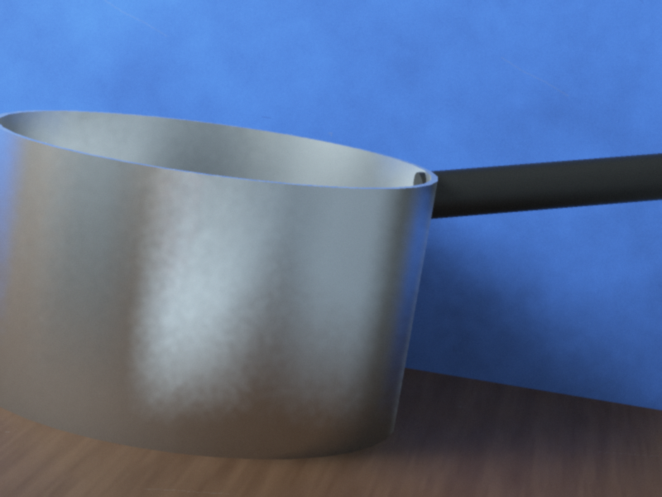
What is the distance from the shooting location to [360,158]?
912 millimetres

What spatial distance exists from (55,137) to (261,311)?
0.189 m

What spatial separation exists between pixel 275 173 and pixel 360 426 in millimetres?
179

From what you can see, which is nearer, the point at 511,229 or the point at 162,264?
the point at 162,264

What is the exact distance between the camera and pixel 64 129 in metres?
0.900

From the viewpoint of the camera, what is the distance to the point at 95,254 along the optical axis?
757mm

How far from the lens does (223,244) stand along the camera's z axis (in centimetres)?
74.9

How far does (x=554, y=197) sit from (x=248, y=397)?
0.190 metres

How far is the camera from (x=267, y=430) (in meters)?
0.771

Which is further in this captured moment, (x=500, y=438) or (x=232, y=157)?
(x=232, y=157)

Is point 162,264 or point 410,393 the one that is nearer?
point 162,264

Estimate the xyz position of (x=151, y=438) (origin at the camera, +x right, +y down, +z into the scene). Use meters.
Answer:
(-0.073, 0.077, 0.763)

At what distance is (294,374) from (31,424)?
0.111 metres

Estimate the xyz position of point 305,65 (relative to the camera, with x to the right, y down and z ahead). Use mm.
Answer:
(-13, -94, 965)

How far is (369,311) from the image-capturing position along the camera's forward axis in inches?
31.04

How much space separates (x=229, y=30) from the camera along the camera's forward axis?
96.7 cm

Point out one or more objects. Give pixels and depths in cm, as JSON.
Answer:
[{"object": "pot", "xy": [231, 276], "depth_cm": 75.2}]

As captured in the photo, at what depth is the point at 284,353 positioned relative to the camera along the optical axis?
2.513ft
